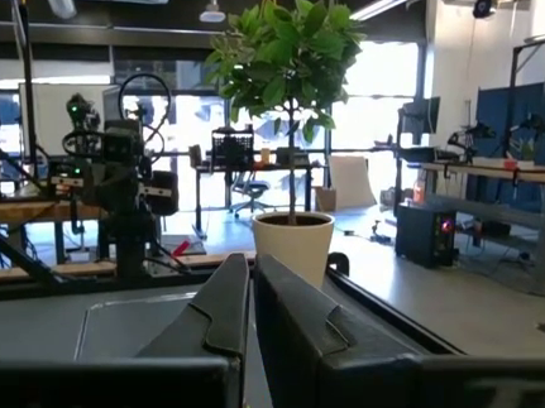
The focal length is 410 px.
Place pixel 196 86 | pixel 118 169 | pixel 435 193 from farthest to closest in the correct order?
pixel 196 86, pixel 435 193, pixel 118 169

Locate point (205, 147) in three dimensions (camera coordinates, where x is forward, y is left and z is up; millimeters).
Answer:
(4712, 782, 657)

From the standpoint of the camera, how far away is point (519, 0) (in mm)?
4812

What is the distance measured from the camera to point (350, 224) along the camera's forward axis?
4965 millimetres

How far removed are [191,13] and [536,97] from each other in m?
3.77

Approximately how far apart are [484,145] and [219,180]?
2.72m

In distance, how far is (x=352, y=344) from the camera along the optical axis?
0.06m

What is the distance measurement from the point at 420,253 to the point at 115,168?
139.66 inches

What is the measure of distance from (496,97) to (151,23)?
3.91m

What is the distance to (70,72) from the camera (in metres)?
4.59

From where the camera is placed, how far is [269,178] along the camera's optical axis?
4.82 meters

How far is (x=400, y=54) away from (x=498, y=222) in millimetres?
2495

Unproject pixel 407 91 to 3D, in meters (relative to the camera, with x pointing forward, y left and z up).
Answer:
(5.311, -1.641, 1.383)

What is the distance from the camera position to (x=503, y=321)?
2705mm

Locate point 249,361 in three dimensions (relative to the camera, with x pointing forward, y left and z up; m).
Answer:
(0.490, 0.028, -0.189)

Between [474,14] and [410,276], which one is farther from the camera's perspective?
[474,14]

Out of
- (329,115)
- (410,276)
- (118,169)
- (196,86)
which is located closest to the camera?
(118,169)

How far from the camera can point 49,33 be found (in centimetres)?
448.8

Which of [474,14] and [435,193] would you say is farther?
[474,14]

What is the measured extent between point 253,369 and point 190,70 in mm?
4931

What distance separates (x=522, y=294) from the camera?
3191 millimetres

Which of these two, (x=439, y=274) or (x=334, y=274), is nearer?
(x=334, y=274)

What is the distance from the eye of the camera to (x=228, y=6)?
4987 mm
